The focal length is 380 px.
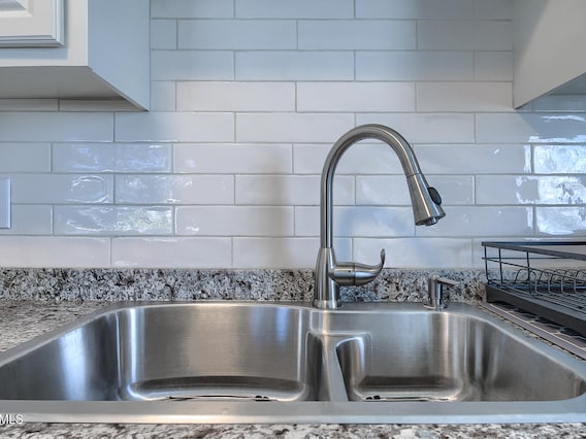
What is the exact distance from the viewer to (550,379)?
566 mm

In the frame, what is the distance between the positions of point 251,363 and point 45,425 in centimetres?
54

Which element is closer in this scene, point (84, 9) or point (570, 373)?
point (570, 373)

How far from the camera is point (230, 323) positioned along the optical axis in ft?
2.92

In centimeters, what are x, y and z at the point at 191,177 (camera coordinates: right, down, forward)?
(-26, -11, 97)

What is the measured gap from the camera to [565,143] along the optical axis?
1.00 meters

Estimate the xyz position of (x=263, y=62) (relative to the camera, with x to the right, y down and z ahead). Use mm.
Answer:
(-77, -406, 980)

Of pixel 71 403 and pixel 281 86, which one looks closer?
pixel 71 403

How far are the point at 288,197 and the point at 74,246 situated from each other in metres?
0.56

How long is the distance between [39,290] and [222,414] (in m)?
0.79

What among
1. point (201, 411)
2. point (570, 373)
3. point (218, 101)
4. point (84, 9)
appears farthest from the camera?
point (218, 101)

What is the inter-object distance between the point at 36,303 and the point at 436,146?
3.50 ft

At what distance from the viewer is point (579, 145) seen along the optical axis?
100 centimetres

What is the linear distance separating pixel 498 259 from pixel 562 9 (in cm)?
55

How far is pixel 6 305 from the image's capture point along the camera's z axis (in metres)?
0.87

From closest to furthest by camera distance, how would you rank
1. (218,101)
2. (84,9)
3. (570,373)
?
(570,373) < (84,9) < (218,101)

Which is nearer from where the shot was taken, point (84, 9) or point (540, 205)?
point (84, 9)

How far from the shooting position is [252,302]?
0.92 metres

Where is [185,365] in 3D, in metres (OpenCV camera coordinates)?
(-0.25, 0.33, 0.86)

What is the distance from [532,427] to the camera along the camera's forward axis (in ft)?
1.23

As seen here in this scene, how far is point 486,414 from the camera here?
39cm

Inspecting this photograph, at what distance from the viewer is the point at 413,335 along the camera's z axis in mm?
840

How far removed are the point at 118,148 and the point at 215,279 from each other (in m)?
0.42
